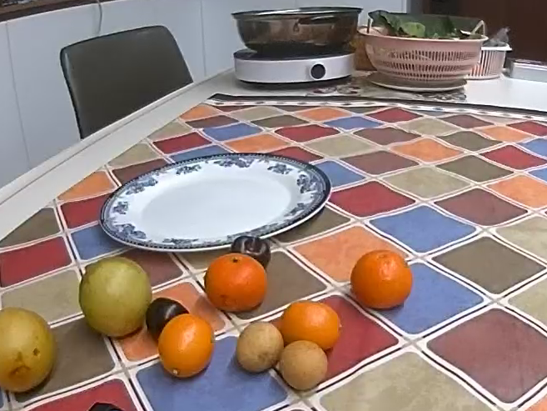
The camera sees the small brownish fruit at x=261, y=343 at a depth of 27.2 centimetres.
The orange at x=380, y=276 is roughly 3.9 centimetres across.
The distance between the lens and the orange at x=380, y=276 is 31.8 centimetres.
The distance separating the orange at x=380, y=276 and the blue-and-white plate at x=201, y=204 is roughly 22.9 centimetres.
